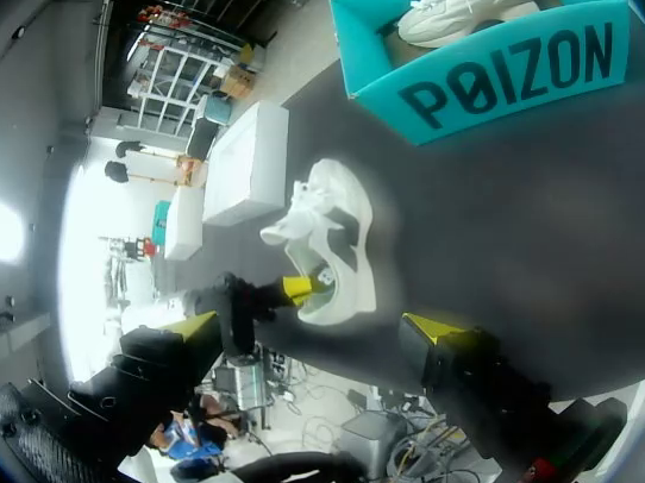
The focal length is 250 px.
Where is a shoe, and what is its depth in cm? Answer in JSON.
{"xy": [323, 232], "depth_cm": 37.5}
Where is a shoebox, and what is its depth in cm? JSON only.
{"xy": [462, 74], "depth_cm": 19.6}
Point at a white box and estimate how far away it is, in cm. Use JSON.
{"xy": [248, 158], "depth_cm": 59.1}
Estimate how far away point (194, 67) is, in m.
3.195
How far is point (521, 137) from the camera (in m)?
0.231
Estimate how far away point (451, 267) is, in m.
0.301
